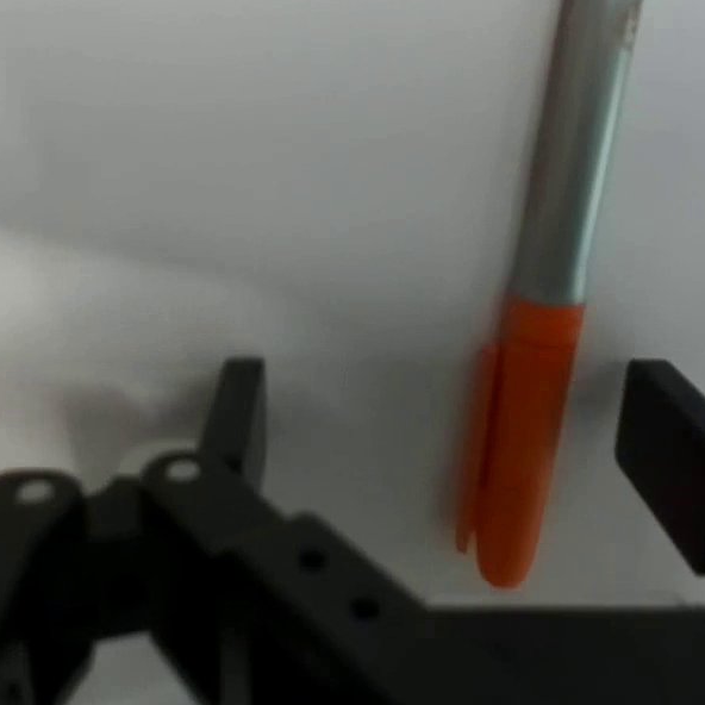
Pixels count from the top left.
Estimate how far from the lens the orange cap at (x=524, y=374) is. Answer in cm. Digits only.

15.8

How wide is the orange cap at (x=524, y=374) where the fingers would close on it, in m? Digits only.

0.016

